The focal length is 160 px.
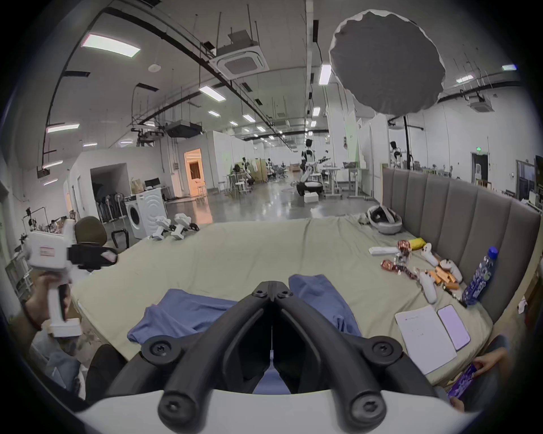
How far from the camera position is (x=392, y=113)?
812 mm

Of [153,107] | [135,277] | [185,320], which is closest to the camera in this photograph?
[185,320]

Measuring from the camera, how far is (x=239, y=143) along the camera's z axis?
24.100ft

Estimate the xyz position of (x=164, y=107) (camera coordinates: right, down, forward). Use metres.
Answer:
(-3.817, -3.902, 3.989)

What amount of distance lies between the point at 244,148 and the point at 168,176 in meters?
4.04

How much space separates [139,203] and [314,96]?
748.6 cm

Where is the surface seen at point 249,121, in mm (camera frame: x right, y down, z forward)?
(-1093, -4736, 6953)

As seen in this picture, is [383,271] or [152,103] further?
[152,103]

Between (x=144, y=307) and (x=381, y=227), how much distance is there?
1.18 metres

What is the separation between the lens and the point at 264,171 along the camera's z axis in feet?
23.49

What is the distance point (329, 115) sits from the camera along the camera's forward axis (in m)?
5.14

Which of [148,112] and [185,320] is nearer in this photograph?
[185,320]

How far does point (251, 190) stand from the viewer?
6323mm

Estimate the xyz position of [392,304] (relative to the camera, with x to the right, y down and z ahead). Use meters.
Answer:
(0.367, 0.263, 0.348)

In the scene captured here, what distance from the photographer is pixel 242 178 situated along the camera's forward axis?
265.08 inches

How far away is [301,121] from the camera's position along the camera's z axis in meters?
6.93

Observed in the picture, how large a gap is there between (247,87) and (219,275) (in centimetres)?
840.6

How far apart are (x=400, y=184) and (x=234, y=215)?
3.15 metres

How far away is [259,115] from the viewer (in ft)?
22.41

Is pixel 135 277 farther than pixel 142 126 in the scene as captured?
No

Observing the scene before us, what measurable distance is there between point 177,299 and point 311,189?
4012mm

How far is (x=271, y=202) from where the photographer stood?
419.8 cm

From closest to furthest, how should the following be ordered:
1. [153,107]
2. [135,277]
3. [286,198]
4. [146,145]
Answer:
1. [135,277]
2. [286,198]
3. [153,107]
4. [146,145]
